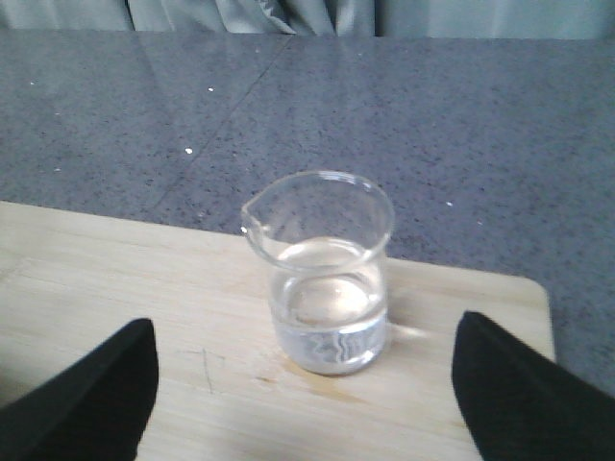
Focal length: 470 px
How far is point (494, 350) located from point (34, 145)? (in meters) 0.375 m
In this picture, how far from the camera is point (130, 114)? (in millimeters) 392 mm
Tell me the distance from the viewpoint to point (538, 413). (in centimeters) 8.2 cm
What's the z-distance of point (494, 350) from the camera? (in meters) 0.098 m
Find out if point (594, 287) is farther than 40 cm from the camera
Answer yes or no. no
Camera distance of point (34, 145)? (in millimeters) 364 mm
